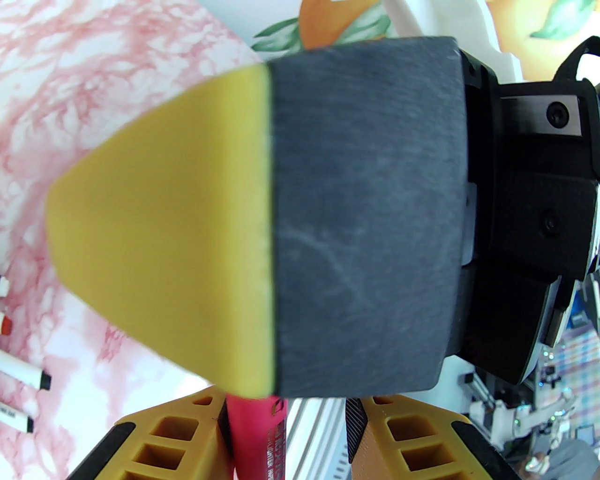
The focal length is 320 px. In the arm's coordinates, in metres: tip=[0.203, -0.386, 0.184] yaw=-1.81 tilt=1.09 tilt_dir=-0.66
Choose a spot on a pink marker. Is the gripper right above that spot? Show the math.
Pink marker: at (257, 422)
Where the gripper would land: (136, 378)
Gap right in the picture ≈ -0.020 m (measured parallel to the ground, though from here the point appears right of the landing spot)
Gap up in the picture ≈ -0.009 m
Picture right, in the arm's axes = (cos(yaw), sin(yaw)) = (cos(-1.81), sin(-1.81)) = (-0.237, -0.972)
Picture up, in the arm's axes = (-sin(yaw), cos(yaw)) = (0.972, -0.237)
Move = gap right × picture right + gap up × picture up = -0.020 × (-0.237, -0.972) + (-0.009) × (0.972, -0.237) = (-0.004, 0.022) m
New position = tip + move = (0.203, -0.386) + (-0.004, 0.022) = (0.199, -0.364) m
Distance to move = √((-0.004)² + 0.022²) = 0.022 m
Lined up (within 0.02 m)? 0.022 ≥ 0.02, so no
